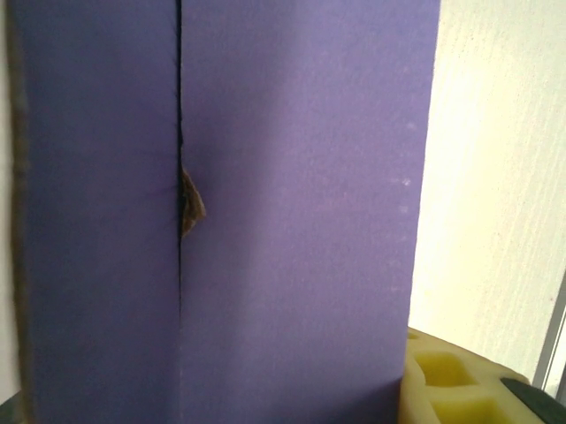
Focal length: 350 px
Operator: I want to know how far the surface at [462, 129] is from the camera. Report lengths in millimeters. Reply in plain English.
Robot: The surface at [462, 129] appears at a camera distance of 161 millimeters.
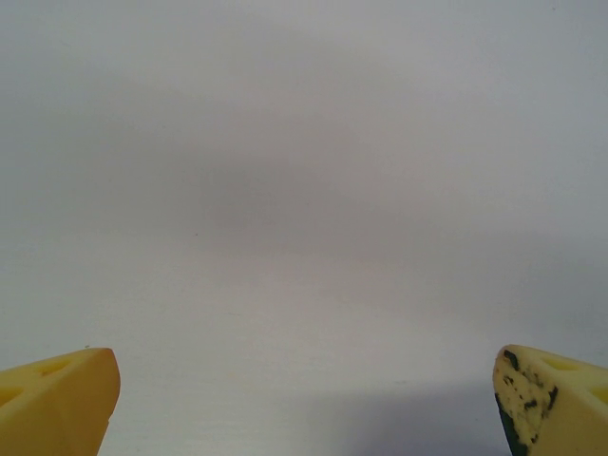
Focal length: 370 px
Operator: I want to know how far the surface at [234, 69] is from the camera. Report lengths in millimeters. Reply in plain English.
Robot: The surface at [234, 69] appears at a camera distance of 291 millimeters.
